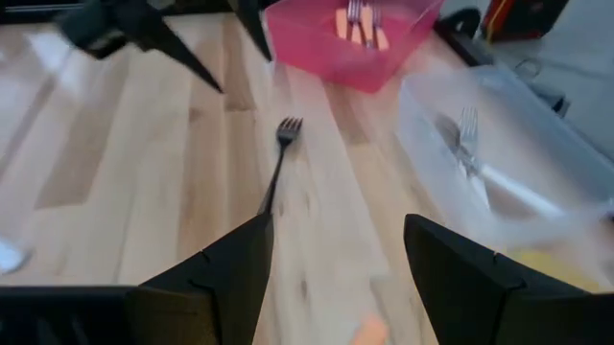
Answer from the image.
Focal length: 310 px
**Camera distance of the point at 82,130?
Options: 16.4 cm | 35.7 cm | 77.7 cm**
35.7 cm

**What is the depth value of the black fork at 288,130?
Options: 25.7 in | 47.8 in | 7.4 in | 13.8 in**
13.8 in

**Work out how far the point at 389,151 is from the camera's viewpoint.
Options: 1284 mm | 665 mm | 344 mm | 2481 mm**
344 mm

